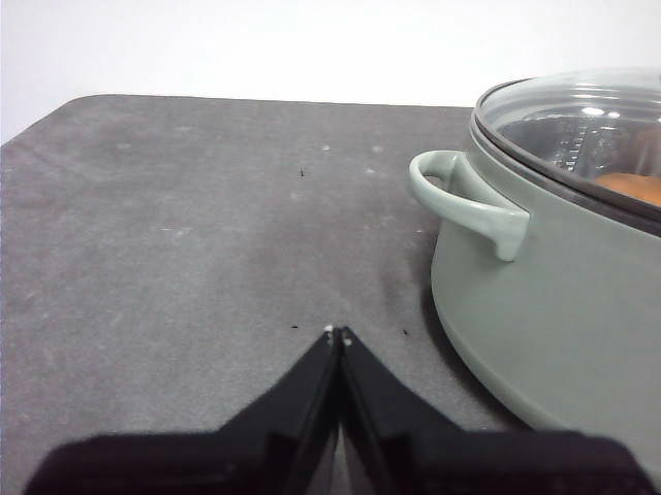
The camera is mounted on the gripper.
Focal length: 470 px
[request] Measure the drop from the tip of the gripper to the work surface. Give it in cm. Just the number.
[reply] 11.6
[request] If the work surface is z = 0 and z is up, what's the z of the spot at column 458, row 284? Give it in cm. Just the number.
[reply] 5.4
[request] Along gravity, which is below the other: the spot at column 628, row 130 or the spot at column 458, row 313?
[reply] spot at column 458, row 313
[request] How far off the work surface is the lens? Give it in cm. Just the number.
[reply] 21.1
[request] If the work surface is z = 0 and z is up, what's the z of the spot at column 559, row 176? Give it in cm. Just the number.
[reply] 13.6
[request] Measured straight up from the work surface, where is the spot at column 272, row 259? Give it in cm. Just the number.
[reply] 0.0
